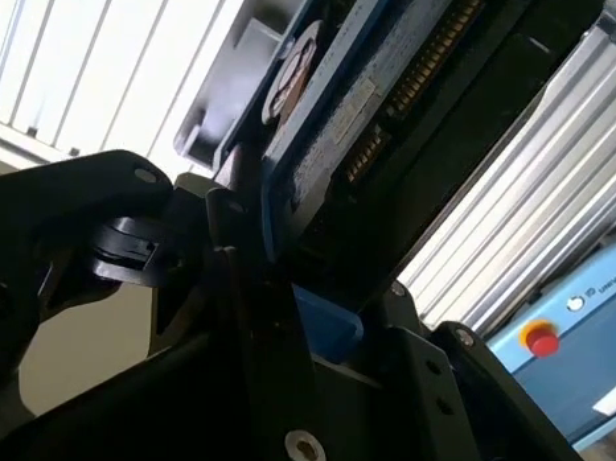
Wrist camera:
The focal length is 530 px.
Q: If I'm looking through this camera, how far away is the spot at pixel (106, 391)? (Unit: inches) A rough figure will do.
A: 3
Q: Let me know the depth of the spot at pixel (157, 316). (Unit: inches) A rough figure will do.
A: 4
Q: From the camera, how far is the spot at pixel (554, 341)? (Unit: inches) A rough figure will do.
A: 21
